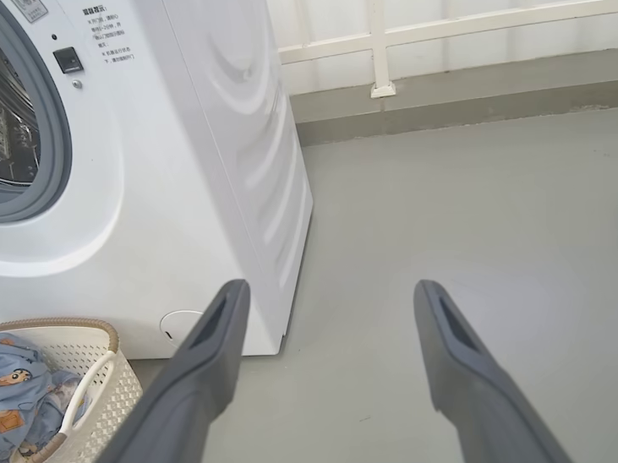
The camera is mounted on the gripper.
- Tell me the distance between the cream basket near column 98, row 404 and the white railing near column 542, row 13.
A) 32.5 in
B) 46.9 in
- B)
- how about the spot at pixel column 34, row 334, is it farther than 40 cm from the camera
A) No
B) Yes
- B)
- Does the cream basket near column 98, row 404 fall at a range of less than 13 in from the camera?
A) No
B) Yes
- A)
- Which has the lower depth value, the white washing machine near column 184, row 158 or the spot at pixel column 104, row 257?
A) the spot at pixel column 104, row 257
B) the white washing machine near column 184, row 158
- B)
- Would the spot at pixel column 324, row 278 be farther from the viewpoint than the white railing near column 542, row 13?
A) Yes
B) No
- B)
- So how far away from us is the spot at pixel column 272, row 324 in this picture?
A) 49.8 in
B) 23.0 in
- B)
